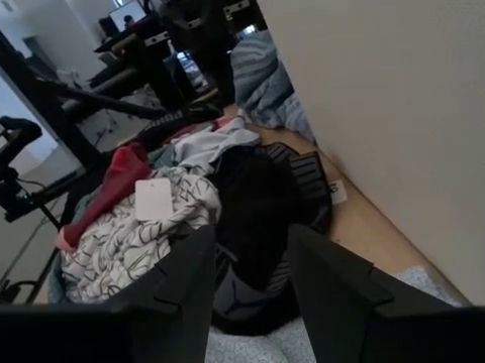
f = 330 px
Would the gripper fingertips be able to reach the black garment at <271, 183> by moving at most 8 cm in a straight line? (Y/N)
N
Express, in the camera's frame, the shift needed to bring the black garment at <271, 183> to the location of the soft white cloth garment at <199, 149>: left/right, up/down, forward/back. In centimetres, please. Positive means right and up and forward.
-7.5, +4.5, +12.8
